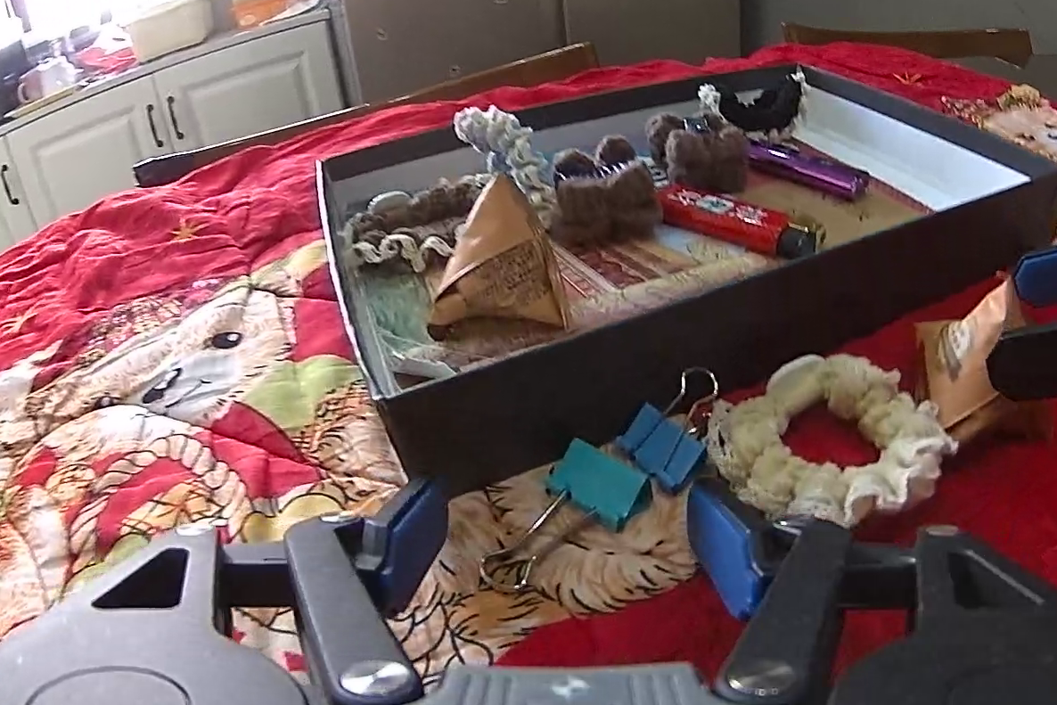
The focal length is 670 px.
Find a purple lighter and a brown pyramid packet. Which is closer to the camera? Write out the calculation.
Purple lighter: at (812, 171), depth: about 31.5 cm
Brown pyramid packet: at (504, 269), depth: about 22.1 cm
Compare the depths: 22.1 < 31.5
Closer: brown pyramid packet
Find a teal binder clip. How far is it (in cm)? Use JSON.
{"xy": [600, 480], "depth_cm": 17.5}
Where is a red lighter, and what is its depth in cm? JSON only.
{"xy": [723, 216], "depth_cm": 27.7}
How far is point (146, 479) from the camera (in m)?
0.189
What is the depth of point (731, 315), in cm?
19.1
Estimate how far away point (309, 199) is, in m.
0.371
